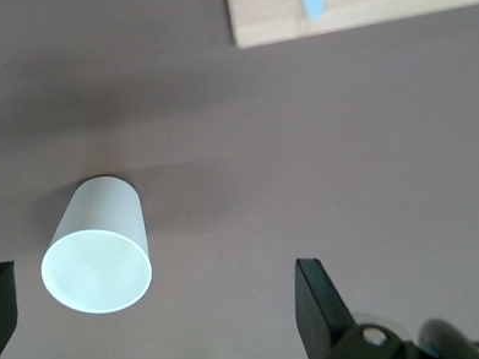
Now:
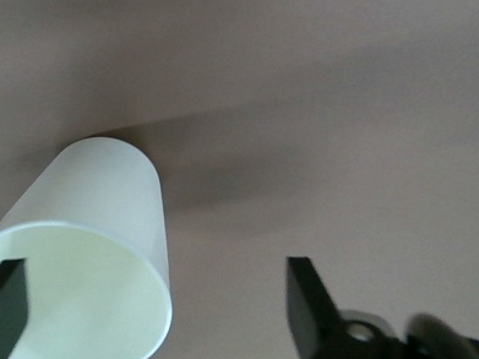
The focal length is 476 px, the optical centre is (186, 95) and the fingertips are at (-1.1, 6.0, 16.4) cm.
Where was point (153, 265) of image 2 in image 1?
[141, 248]
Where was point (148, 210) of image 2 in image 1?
[136, 221]
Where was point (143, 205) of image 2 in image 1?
[133, 215]
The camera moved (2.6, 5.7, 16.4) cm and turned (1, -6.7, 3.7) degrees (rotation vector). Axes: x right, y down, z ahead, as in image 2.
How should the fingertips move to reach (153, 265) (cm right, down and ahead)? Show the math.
Match in image 1: (141, 248)
Lens distortion: small
Corrected for the turn = (141, 248) rotated by (-1, 6.7, -3.7) degrees = (207, 258)
Disparity in x = 207 − 153 = 54 px
Pixels from centre = 207 − 186 = 21 px
Depth = (focal length × move right − pixels from centre × move ahead) / disparity = (476 × 2.6 − 21 × 16.4) / 54 = (1237.6 − 344.4) / 54 = 893.2 / 54 = 16.5 cm
Right of the camera = (x − centre x) × depth / focal length = (153 − 186) × 16.5 / 476 = -1.1 cm
Down from the camera = (y − centre y) × depth / focal length = (265 − 95) × 16.5 / 476 = 5.9 cm
From the fingertips = (right, down, depth) − fingertips = (-1.1, 5.9, 16.5) − (-1.1, 6.0, 16.4) = (0.0, -0.1, 0.1) cm
Is that point where the fingertips would close? yes
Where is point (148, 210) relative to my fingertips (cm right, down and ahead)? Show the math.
Match in image 1: (136, 221)
Lens distortion: small
Corrected for the turn = (136, 221) rotated by (-1, 6.7, -3.7) degrees = (200, 231)
Disparity in x = 200 − 148 = 52 px
Pixels from centre = 200 − 186 = 14 px
Depth = (focal length × move right − pixels from centre × move ahead) / disparity = (476 × 2.6 − 14 × 16.4) / 52 = (1237.6 − 229.6) / 52 = 1008 / 52 = 19.4 cm
Right of the camera = (x − centre x) × depth / focal length = (148 − 186) × 19.4 / 476 = -1.5 cm
Down from the camera = (y − centre y) × depth / focal length = (210 − 95) × 19.4 / 476 = 4.7 cm
From the fingertips = (right, down, depth) − fingertips = (-1.5, 4.7, 19.4) − (-1.1, 6.0, 16.4) = (-0.4, -1.3, 3.0) cm
Is that point where the fingertips would close? no
